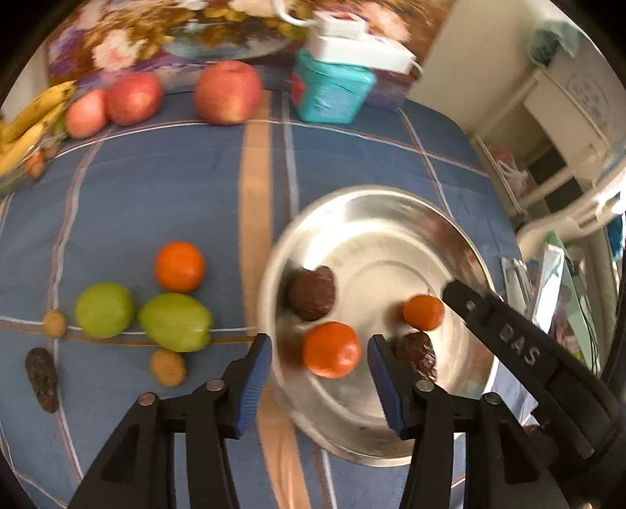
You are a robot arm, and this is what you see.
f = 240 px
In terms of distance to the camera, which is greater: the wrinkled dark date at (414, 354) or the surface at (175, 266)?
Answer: The wrinkled dark date at (414, 354).
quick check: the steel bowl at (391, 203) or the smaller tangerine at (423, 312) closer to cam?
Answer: The smaller tangerine.
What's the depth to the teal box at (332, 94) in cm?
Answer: ~21 cm.
